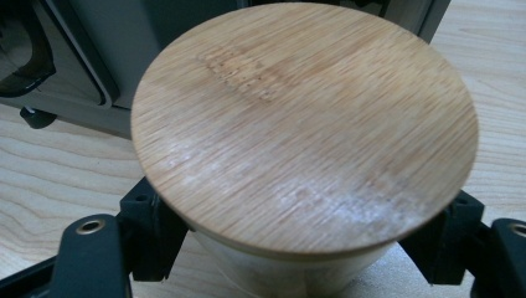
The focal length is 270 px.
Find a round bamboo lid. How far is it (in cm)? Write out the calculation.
Position in the image: (304, 124)
Edges: (133, 130), (476, 130)
Apparent span = 476 − 133 = 343 px
Real span ≈ 5.4 cm
Depth = focal length × real span ÷ apparent span = 270 × 5.4 ÷ 343 = 4.3 cm
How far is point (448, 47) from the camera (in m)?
0.200
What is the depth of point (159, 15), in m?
0.078
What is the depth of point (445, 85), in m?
0.046
